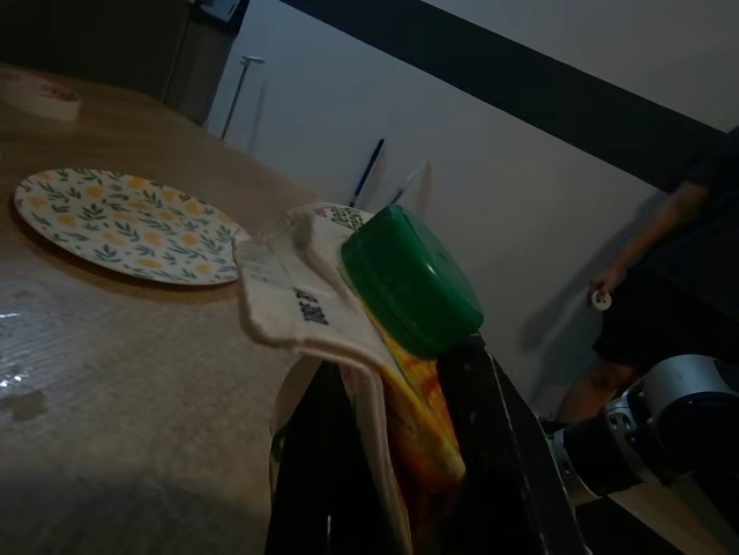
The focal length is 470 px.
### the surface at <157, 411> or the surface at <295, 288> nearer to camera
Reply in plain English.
The surface at <295, 288> is nearer.

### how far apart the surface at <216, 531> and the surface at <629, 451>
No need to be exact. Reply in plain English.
About 26 centimetres.

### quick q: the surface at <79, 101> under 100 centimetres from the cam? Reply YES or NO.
YES

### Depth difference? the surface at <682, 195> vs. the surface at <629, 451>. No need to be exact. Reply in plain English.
84 centimetres farther.

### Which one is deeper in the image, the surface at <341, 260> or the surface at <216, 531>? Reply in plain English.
The surface at <216, 531> is the more distant one.

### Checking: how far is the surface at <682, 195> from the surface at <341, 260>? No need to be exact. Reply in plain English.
About 133 centimetres apart.

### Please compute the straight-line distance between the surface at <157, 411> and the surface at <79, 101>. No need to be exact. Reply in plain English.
~45 centimetres

